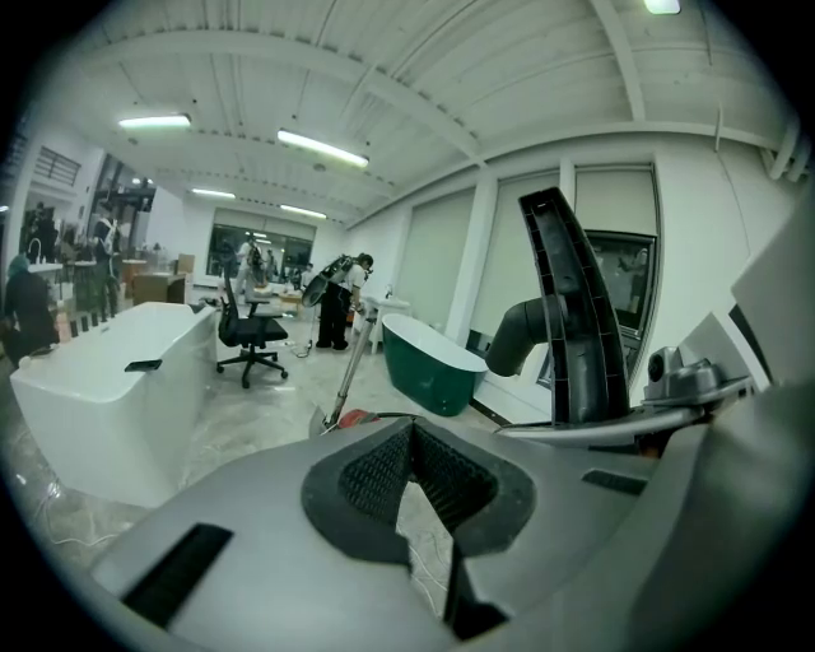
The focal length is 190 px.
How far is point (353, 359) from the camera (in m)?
0.624
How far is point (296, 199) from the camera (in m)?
3.853
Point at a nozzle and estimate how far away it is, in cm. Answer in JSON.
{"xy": [574, 318], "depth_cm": 11.8}
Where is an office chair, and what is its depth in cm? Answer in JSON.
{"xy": [248, 338], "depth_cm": 126.3}
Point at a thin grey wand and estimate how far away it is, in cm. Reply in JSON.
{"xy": [347, 376], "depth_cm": 65.4}
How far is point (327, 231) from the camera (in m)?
4.907
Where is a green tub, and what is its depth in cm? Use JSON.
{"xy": [433, 362], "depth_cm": 152.5}
